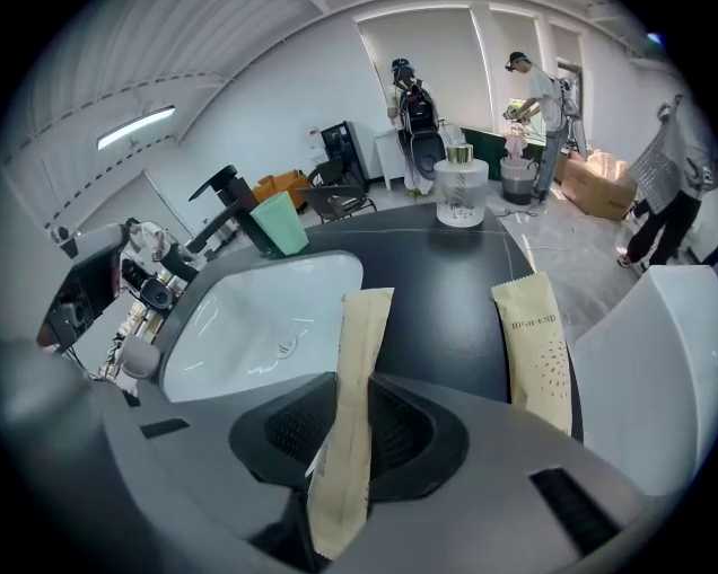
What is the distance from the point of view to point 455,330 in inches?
4.99

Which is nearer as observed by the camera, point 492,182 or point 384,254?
point 384,254

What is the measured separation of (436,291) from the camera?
155 millimetres

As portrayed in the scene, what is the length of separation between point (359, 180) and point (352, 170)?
0.181 metres

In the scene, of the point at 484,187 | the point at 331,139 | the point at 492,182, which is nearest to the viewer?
the point at 484,187

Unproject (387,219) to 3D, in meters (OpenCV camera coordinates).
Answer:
(0.047, -0.110, 0.263)

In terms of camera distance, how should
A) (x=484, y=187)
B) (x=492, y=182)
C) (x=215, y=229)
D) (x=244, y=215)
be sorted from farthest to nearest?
(x=492, y=182), (x=244, y=215), (x=215, y=229), (x=484, y=187)

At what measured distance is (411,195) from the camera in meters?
1.917

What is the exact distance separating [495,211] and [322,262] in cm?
183.9

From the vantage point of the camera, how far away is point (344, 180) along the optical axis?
2.219 m

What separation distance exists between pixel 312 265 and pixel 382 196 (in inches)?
88.48

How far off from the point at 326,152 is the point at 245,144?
170.6 cm

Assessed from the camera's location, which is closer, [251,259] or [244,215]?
[244,215]

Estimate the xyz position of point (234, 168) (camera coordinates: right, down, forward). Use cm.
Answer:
(-21.1, -20.3, 21.6)

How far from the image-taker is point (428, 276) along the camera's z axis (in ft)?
0.555

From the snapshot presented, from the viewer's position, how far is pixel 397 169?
2004mm

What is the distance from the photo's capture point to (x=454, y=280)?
0.510 feet

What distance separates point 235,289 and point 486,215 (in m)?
0.503

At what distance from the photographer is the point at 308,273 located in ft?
0.862

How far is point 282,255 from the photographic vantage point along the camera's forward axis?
11.69 inches

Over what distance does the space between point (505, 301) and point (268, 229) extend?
1.006 feet

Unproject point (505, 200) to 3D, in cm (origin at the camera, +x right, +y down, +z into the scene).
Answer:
(153.5, -91.5, 136.1)

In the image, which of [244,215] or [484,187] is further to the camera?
[244,215]
